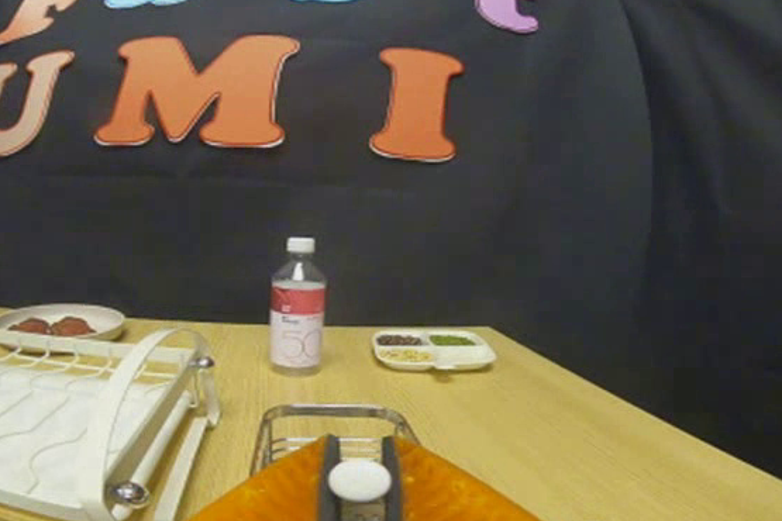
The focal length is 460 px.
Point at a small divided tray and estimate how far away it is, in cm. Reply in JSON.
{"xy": [434, 348], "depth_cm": 62.6}
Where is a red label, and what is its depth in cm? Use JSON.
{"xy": [296, 306], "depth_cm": 51.3}
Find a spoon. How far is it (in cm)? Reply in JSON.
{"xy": [361, 482], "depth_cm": 10.5}
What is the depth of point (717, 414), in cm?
62.7
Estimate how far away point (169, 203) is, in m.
0.734
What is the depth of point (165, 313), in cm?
76.8
